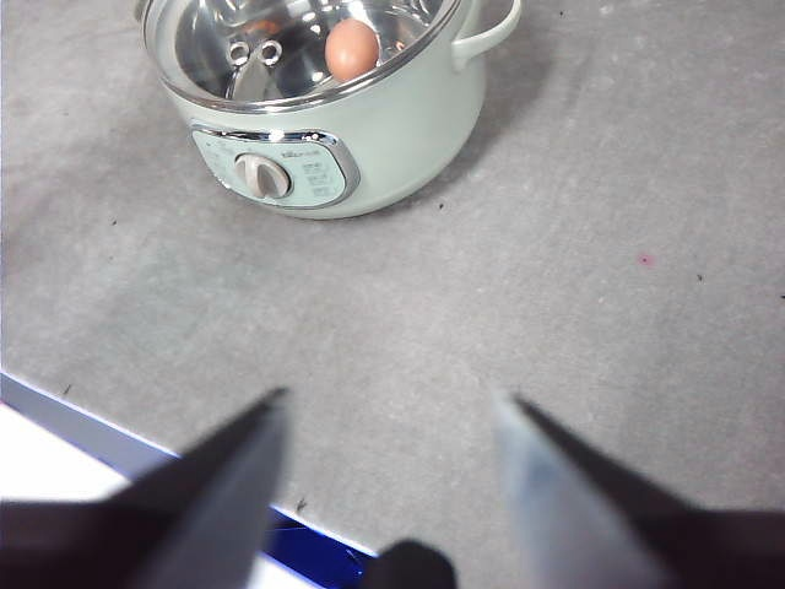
Prompt: Where would you grab the lid located at (238, 55), its left or right side, to pull it out toward the nearest side edge of the image?
Response: left

Prompt: If the camera pans left, will the lid located at (238, 55) drift toward the middle of the frame?
Response: yes

Prompt: With y measured downward from the top of the image, whose center has the higher y number, the knob located at (265, 178) or the lid located at (238, 55)?
Response: the knob

Prompt: Rotate the picture 90 degrees clockwise: which edge, top or bottom, is the knob located at (265, 178) now closer to?
Response: top

